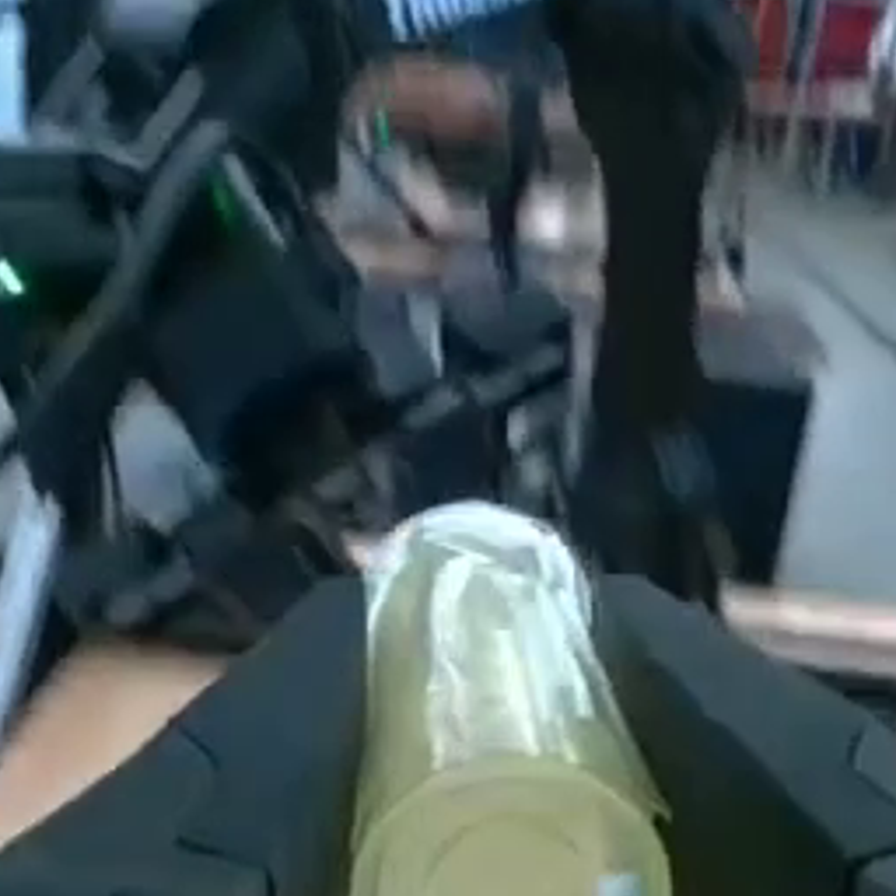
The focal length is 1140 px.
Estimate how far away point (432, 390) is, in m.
0.363
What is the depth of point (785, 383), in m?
2.298
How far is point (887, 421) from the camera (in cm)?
389.9
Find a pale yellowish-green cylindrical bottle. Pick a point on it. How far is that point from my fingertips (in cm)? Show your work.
Where the fingertips would meet: at (501, 641), depth ≈ 10.9 cm
Pale yellowish-green cylindrical bottle: at (484, 764), depth ≈ 7.9 cm
Forward = object depth - fingertip depth = 7.9 - 10.9 = -3.0 cm
Right of the fingertips ≈ -0.4 cm
Down from the fingertips ≈ 0.4 cm
Distance = √(forward² + right² + down²) = √((-3.0)² + (-0.4)² + 0.4²) = 3.1 cm
